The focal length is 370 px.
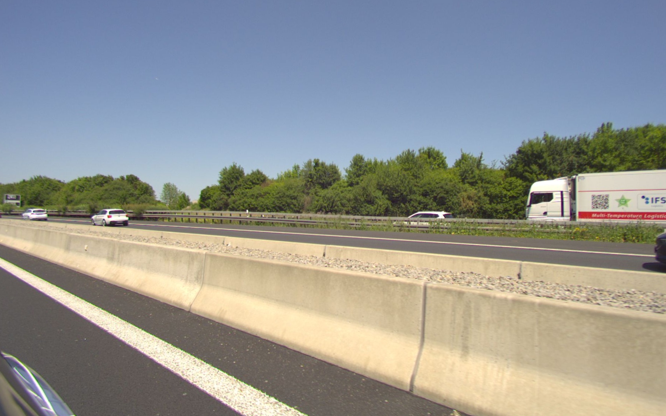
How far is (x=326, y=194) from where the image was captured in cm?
6060

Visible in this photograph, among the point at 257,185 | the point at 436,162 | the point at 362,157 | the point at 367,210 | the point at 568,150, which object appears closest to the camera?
the point at 568,150

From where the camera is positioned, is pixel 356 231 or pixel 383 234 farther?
pixel 356 231

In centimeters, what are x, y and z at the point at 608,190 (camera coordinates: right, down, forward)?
(1644, -104, 2213)

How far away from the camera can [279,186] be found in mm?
68582

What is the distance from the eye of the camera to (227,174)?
75.2 meters

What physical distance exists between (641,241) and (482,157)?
125ft

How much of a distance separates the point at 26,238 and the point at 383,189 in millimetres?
46561

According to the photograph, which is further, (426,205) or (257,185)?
(257,185)

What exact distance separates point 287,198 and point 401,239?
49249mm

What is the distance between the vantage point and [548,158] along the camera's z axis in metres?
44.9

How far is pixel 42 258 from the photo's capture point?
35.0 ft

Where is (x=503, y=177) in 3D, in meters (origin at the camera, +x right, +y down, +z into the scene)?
(23.02, -4.05, 49.92)

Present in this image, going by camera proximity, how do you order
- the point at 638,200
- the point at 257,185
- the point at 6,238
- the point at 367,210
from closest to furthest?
the point at 6,238, the point at 638,200, the point at 367,210, the point at 257,185

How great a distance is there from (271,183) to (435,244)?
63.6 m

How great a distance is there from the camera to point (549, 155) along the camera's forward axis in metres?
45.8

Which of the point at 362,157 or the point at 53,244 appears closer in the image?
the point at 53,244

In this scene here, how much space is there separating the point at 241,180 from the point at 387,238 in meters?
62.4

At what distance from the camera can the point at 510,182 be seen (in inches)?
1829

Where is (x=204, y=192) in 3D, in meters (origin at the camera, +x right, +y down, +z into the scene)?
(-27.28, -3.30, 78.59)

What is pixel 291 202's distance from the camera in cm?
6443

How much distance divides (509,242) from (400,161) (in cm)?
4423

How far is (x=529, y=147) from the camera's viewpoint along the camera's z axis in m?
47.1
